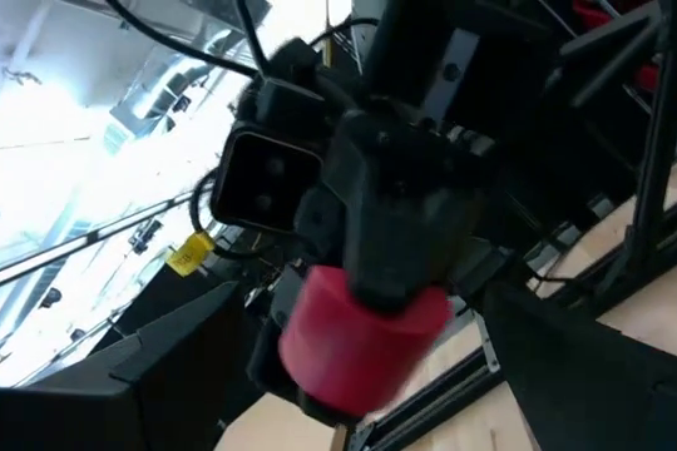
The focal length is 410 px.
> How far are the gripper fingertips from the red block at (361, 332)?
Roughly 0.9 centimeters
